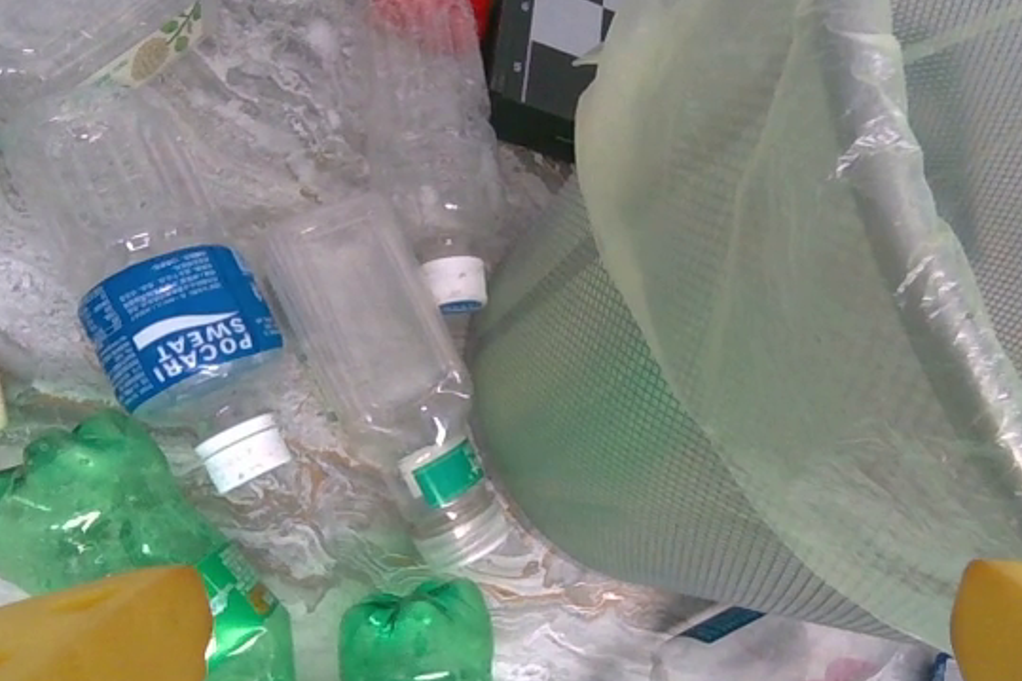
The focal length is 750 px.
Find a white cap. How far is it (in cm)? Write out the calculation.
Location: (251, 448)
Opposite edges: (231, 429), (255, 476)
Apparent size = √((255 − 231)² + (476 − 429)²) = 53 px
Real size ≈ 2.0 cm
Distance from the camera = focal length × real size / apparent size = 750 × 2.0 / 53 = 28.3 cm
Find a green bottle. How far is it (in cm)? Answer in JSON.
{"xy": [416, 653], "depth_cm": 28.4}
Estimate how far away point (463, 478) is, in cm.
31.9
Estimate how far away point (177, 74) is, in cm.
35.4
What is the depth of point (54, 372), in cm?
30.2
